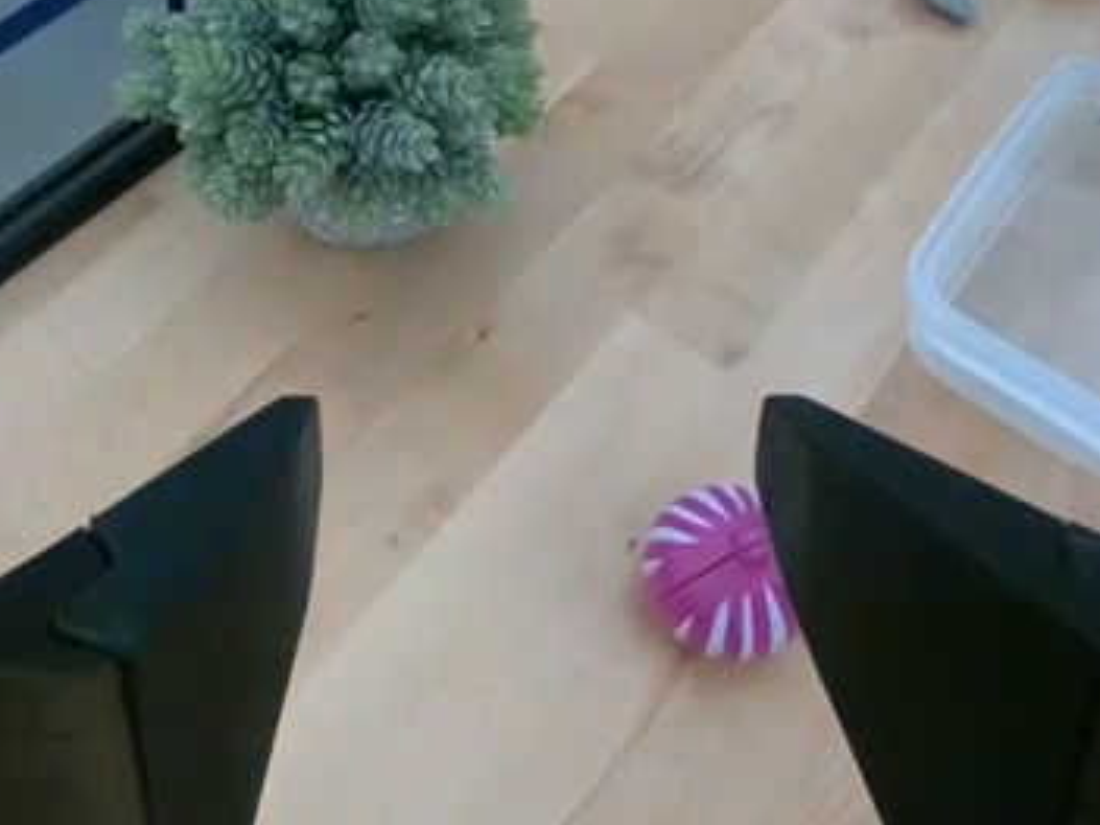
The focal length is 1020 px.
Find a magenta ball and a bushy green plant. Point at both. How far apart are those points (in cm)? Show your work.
Magenta ball: pixel (716, 591), depth ≈ 31.1 cm
Bushy green plant: pixel (340, 76), depth ≈ 33.6 cm
Gap in the image plane ≈ 20.1 cm
Depth gap = 33.6 - 31.1 = 2.5 cm
Total distance = √(gap in the image plane² + depth gap²) = √(20.1² + 2.5²) = 20.3 cm
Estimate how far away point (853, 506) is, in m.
0.086
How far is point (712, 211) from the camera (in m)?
0.440
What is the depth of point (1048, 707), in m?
0.063
